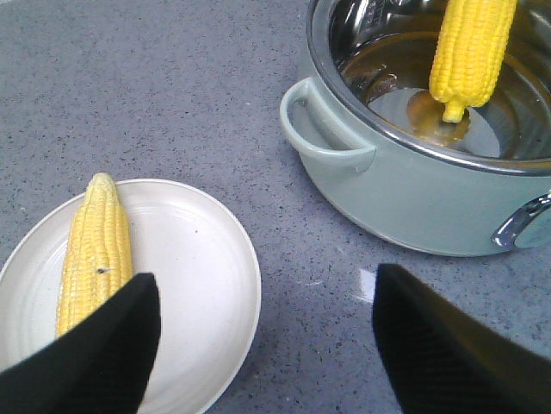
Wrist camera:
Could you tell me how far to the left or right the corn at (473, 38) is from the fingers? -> Right: 5.9 inches.
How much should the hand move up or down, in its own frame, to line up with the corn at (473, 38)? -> Up: 2.3 inches.
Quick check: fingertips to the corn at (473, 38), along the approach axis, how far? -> Approximately 8.4 inches.
